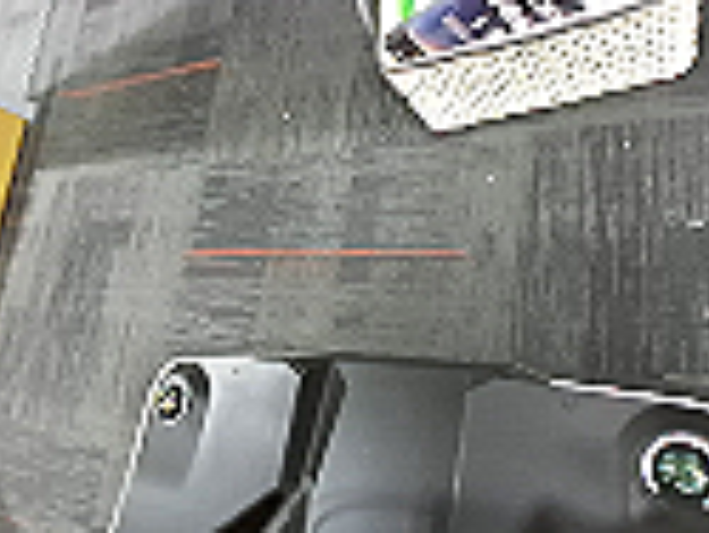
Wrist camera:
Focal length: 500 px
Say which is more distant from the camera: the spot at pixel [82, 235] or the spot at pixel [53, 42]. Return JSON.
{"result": "spot at pixel [53, 42]"}
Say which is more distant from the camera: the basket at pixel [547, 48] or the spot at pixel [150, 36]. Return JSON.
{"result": "spot at pixel [150, 36]"}
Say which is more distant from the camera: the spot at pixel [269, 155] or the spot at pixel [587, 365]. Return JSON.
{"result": "spot at pixel [269, 155]"}
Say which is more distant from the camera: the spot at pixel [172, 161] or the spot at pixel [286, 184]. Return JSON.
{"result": "spot at pixel [172, 161]"}
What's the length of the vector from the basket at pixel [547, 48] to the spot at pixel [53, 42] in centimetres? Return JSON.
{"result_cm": 155.4}
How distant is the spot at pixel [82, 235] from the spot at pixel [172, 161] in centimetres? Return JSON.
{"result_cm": 32.6}
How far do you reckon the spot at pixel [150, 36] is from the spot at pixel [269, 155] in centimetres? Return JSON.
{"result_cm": 59.4}
